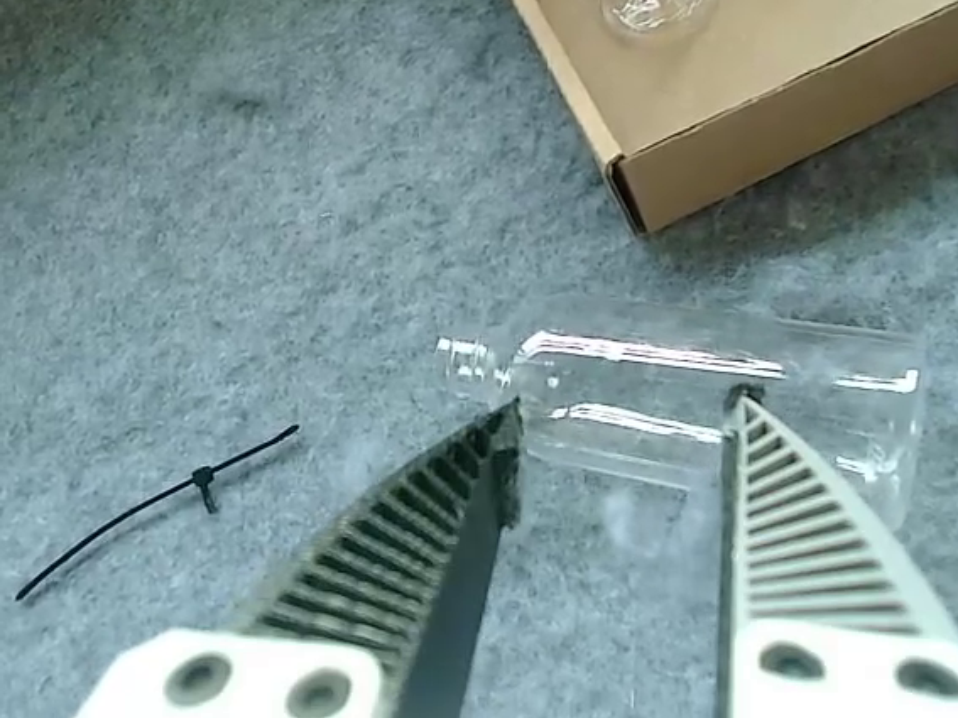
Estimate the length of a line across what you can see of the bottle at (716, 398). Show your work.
Real size ≈ 12.7 cm
Edge pixels: (436, 348), (918, 434)
Size in pixels = √((918 - 436)² + (434 - 348)²) = 490 px
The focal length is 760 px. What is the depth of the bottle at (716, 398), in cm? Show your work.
Depth = focal length × real size / size in pixels = 760 × 12.7 / 490 = 19.7 cm
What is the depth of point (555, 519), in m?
0.197
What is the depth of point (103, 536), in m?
0.239
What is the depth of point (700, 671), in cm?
17.6
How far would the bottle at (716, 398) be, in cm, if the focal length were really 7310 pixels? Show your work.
Depth = focal length × real size / size in pixels = 7310 × 12.7 / 490 = 189.5 cm
